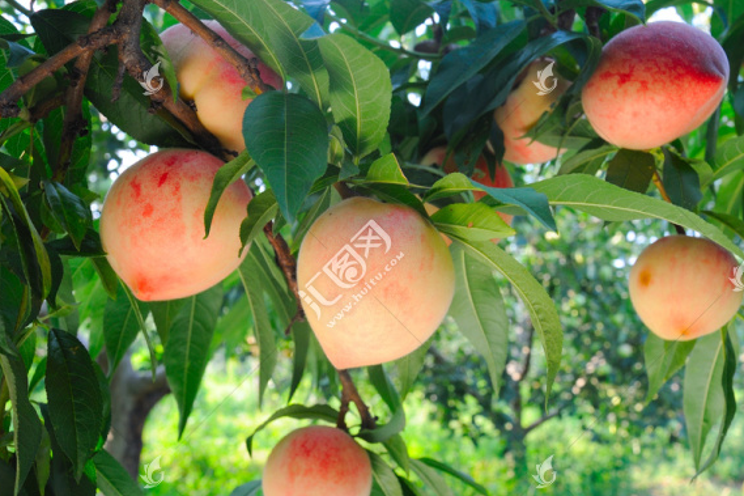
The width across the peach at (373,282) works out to 7 cm.
